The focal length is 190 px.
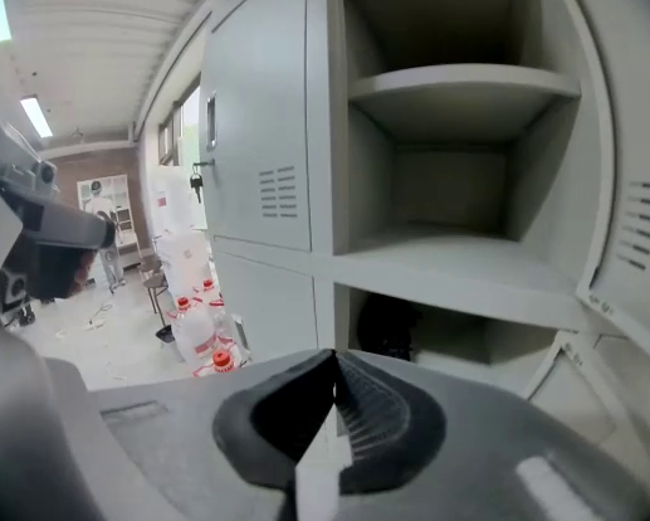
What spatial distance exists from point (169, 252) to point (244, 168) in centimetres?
134.8

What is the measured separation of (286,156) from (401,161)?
42.8 centimetres

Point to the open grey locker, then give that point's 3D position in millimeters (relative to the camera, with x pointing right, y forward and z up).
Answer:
(459, 266), at (141, 175, -6)

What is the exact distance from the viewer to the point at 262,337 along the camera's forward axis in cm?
37.1

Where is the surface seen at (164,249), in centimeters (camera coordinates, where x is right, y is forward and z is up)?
(-118.0, 115.7, 7.5)

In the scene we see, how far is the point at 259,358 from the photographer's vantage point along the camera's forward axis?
16.27 inches

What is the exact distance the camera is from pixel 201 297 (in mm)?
1171

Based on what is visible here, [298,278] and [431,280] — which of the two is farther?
[298,278]

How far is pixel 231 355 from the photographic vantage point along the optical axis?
0.660 m

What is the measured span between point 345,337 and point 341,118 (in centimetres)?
28.2

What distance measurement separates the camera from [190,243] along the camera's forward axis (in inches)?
48.49

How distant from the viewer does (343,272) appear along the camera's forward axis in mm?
213

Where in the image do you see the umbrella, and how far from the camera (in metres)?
(386, 324), 0.349 metres

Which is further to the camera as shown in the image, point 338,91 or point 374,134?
point 374,134

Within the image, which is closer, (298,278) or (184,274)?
(298,278)

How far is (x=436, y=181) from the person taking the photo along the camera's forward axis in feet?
1.516

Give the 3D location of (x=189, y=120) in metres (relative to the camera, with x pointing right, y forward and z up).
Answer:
(-1.750, 1.797, 1.787)

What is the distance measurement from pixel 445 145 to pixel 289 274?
1.659 ft

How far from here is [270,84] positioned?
0.190 metres
